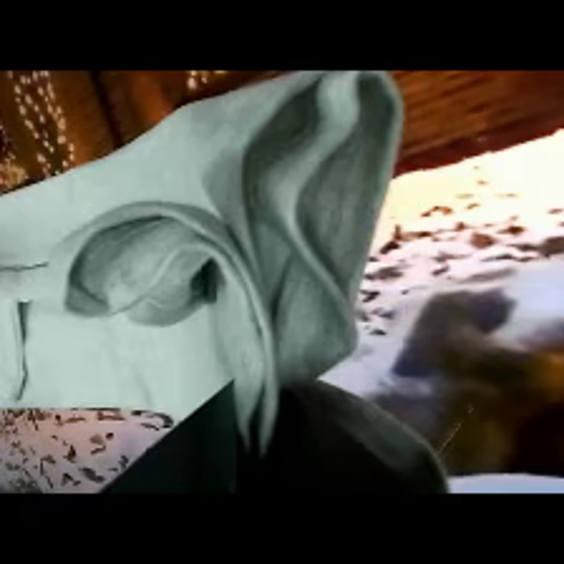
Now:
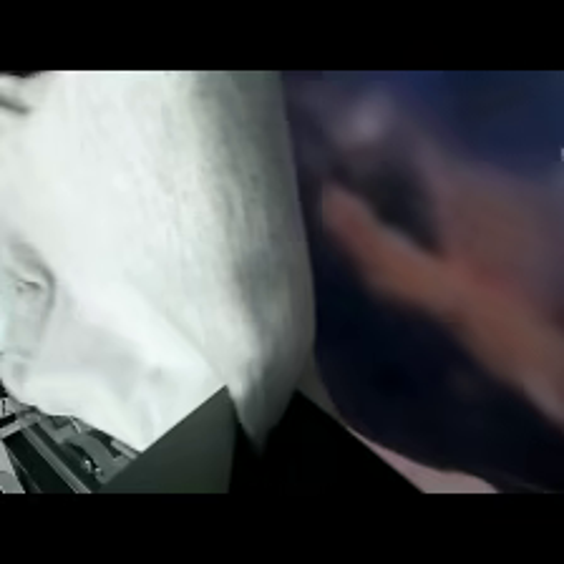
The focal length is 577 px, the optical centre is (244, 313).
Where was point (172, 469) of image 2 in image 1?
on the gripper
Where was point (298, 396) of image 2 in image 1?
on the gripper
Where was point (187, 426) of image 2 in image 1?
on the gripper
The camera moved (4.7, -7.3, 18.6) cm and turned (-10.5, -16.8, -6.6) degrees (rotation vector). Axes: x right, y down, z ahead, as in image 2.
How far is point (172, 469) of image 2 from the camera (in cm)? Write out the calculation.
In image 1: it moves with the camera, so can't triangulate
Estimated depth ≈ 10.2 cm
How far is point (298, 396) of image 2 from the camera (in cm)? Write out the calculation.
In image 1: it moves with the camera, so can't triangulate
Estimated depth ≈ 14.5 cm
